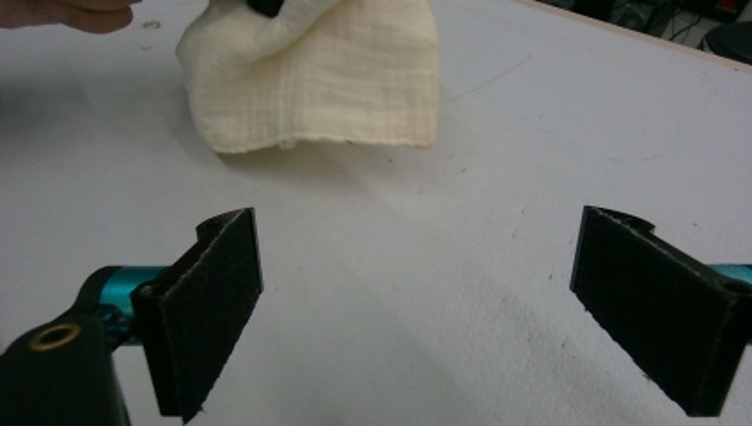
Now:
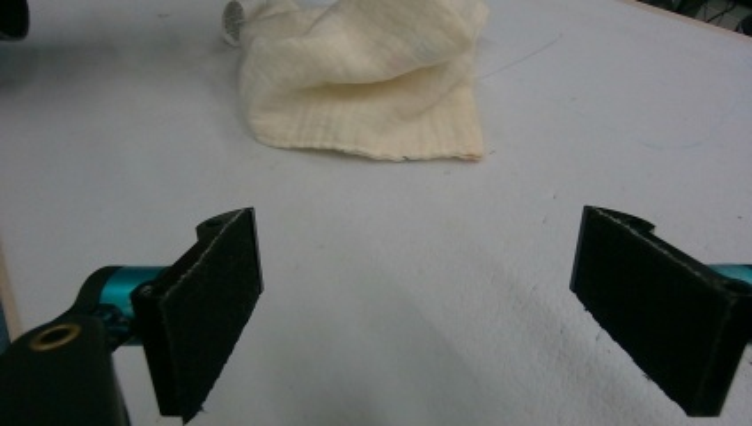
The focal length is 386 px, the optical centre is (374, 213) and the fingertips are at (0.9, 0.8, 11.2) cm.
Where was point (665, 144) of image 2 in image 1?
[627, 157]
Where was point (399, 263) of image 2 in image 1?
[375, 280]
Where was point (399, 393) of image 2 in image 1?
[381, 403]
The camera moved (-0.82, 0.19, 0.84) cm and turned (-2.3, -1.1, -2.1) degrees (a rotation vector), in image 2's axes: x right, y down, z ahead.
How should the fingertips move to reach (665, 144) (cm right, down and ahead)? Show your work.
Match in image 1: (627, 157)
Lens distortion: small
With the camera's turn undone = (627, 157) rotated by (2.3, 1.1, 2.1) degrees = (642, 150)
Disparity in x = 642 - 665 = -23 px
Pixels from centre = 642 - 374 = 268 px
Depth = (focal length * move right - pixels from centre * move ahead) / disparity = (386 * (-0.82) - 268 * 0.84) / (-23) = (-316.52 - 225.12) / (-23) = -541.64 / (-23) = 23.5 cm
Right of the camera ~ 17.9 cm
Down from the camera ~ -4.3 cm
Offset = (right, down, depth) - fingertips = (17.9, -4.3, 23.5) - (0.9, 0.8, 11.2) = (17.0, -5.1, 12.3) cm
Between the fingers? no
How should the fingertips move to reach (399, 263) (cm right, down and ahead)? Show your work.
Match in image 1: (375, 280)
Lens distortion: small
With the camera's turn undone = (375, 280) rotated by (2.3, 1.1, 2.1) degrees = (380, 264)
Disparity in x = 380 - 399 = -19 px
Pixels from centre = 380 - 374 = 6 px
Depth = (focal length * move right - pixels from centre * move ahead) / disparity = (386 * (-0.82) - 6 * 0.84) / (-19) = (-316.52 - 5.04) / (-19) = -321.56 / (-19) = 16.9 cm
Right of the camera = (x - centre x) * depth / focal length = (399 - 374) * 16.9 / 386 = 1.1 cm
Down from the camera = (y - centre y) * depth / focal length = (263 - 213) * 16.9 / 386 = 2.2 cm
Offset = (right, down, depth) - fingertips = (1.1, 2.2, 16.9) - (0.9, 0.8, 11.2) = (0.2, 1.4, 5.7) cm
Between the fingers? no
